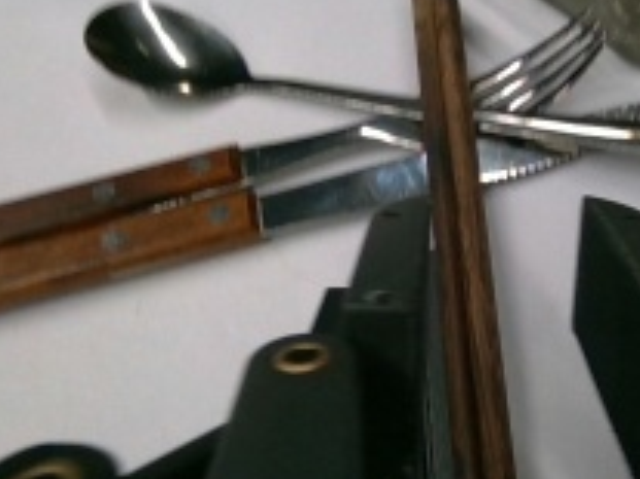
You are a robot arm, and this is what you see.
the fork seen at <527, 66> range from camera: 18.3 cm.
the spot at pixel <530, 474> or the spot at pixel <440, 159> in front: The spot at pixel <530, 474>.
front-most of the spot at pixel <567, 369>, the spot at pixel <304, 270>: The spot at pixel <567, 369>.
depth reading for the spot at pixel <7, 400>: 17.8 cm.
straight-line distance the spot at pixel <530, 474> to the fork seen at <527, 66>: 11.1 cm.
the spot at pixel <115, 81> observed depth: 23.1 cm.
